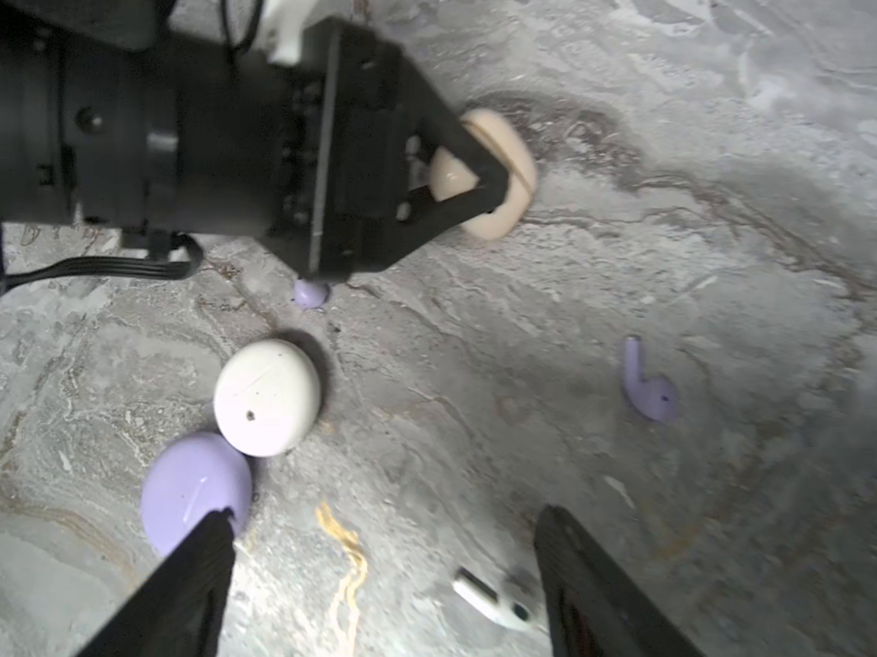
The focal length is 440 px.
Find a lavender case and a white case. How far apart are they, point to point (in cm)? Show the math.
Lavender case: at (193, 490), depth ≈ 19.1 cm
White case: at (267, 395), depth ≈ 19.8 cm
Gap in the image plane ≈ 4.8 cm
Depth gap = 19.8 - 19.1 = 0.7 cm
Total distance = sqrt(gap in the image plane^2 + depth gap^2) = sqrt(4.8^2 + 0.7^2) = 4.9 cm
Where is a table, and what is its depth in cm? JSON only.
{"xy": [734, 243], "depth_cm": 20.1}
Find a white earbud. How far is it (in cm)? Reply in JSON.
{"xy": [494, 604], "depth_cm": 17.4}
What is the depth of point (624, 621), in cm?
6.3
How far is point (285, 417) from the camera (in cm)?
19.6
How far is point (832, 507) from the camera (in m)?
0.167
